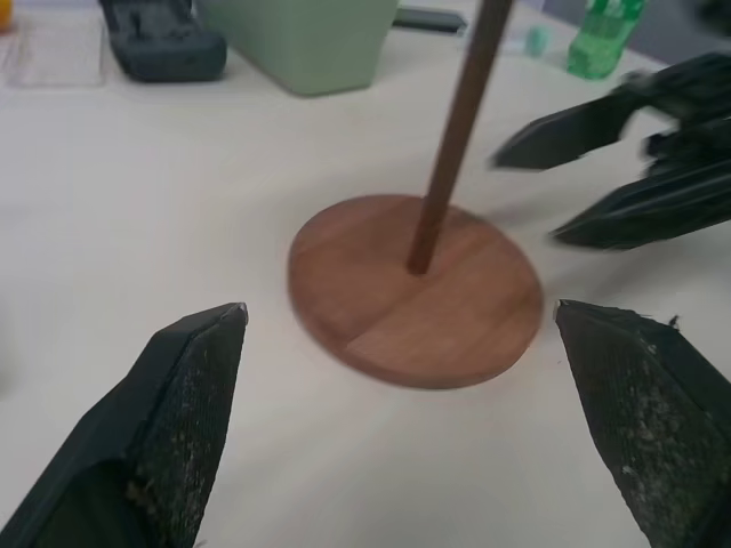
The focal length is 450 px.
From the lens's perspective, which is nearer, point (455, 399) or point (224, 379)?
point (224, 379)

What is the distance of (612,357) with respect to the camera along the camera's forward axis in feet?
0.27

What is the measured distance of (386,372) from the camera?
209 mm

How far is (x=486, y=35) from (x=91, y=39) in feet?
1.48

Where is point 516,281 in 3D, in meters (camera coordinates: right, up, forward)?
(0.087, -0.003, 0.258)

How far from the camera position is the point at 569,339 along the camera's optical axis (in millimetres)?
99

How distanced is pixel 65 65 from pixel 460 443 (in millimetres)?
457

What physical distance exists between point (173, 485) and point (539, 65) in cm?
63.5

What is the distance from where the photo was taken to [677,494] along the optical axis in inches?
2.53

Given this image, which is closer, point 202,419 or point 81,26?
point 202,419

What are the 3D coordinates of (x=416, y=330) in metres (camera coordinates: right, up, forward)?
(0.026, -0.027, 0.224)

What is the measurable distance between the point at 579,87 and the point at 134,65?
0.48 metres

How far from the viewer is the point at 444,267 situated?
0.847ft

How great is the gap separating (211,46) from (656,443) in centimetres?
43.7

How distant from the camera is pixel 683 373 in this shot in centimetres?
6.6

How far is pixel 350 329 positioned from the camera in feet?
0.72

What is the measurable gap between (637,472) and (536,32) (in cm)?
60.7

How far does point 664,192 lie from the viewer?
161 millimetres

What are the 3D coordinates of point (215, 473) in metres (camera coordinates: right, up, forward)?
(-0.026, -0.035, 0.080)

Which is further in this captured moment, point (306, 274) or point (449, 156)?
point (306, 274)

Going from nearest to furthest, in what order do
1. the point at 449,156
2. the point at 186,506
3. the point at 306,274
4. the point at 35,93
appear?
the point at 186,506 < the point at 449,156 < the point at 306,274 < the point at 35,93

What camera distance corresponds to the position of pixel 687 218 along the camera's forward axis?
160 millimetres

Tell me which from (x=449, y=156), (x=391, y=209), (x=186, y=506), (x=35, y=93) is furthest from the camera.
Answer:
(x=35, y=93)
